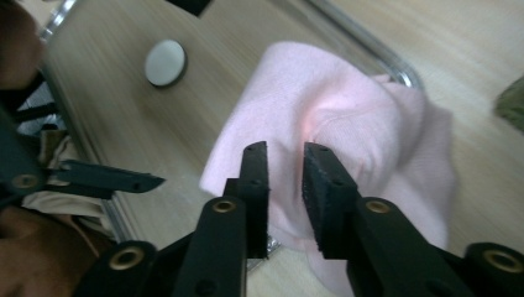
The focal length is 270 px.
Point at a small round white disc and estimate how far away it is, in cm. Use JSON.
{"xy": [166, 57], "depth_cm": 19.8}
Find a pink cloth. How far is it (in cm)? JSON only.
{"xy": [312, 102], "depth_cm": 9.9}
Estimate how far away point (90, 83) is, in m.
0.23
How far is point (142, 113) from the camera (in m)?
0.20
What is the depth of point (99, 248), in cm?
21.3
